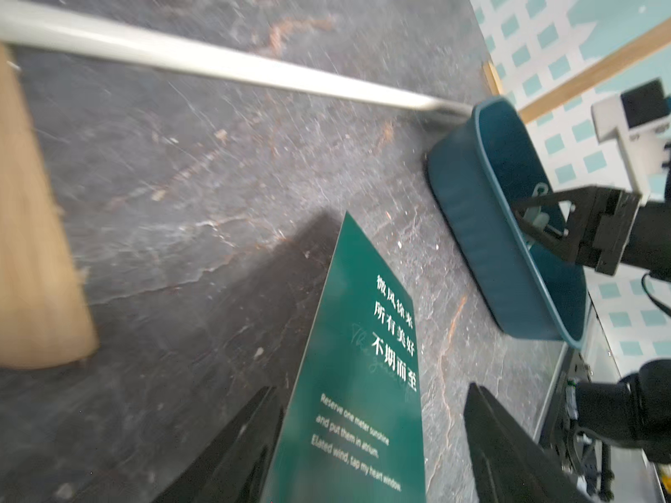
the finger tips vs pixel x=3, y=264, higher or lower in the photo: lower
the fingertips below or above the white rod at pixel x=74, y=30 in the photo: below
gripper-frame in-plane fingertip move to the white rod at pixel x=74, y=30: left: 4.8 inches and up: 4.3 inches
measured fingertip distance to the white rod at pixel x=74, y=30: 7.2 inches
